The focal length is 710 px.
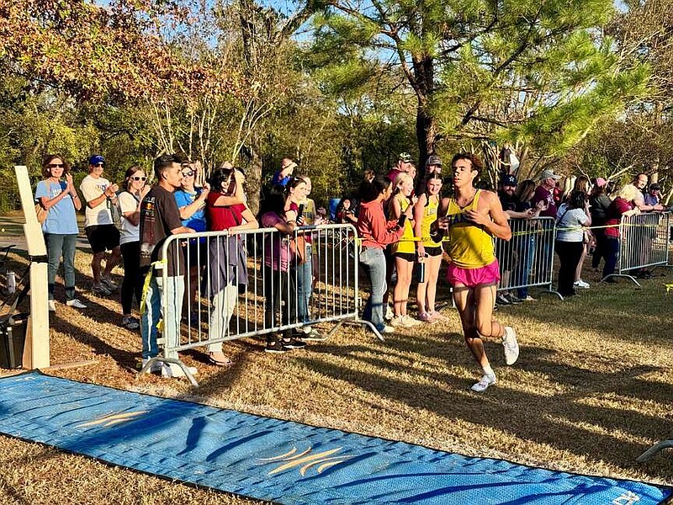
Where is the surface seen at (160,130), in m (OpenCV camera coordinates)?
(-6.00, -4.17, 24.12)

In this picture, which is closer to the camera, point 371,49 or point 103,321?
point 103,321

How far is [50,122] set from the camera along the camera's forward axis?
23.4m

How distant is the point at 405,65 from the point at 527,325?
512 cm

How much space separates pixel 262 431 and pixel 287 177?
487cm

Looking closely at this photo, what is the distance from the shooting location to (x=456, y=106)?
36.4 feet

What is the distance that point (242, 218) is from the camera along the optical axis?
23.7 feet

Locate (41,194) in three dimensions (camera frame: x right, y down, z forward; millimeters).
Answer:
(-3732, -740, 8961)

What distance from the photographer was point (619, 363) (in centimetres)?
709

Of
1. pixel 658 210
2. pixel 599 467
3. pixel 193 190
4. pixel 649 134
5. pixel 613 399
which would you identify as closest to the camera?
pixel 599 467

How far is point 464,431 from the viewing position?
5.02 m

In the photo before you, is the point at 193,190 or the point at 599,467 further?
the point at 193,190

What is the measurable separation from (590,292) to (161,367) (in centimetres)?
780

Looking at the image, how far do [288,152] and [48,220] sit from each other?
26.5 m

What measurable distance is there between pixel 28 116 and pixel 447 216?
22.3 meters

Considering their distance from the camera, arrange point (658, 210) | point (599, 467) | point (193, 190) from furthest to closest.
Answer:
point (658, 210)
point (193, 190)
point (599, 467)

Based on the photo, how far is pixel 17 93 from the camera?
57.8ft

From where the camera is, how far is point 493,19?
439 inches

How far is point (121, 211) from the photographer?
8.45 m

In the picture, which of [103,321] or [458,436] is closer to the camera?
[458,436]

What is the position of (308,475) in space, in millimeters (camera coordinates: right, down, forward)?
(-164, 1293, 4113)

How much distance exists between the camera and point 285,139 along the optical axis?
34.3m

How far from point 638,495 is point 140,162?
96.1 feet
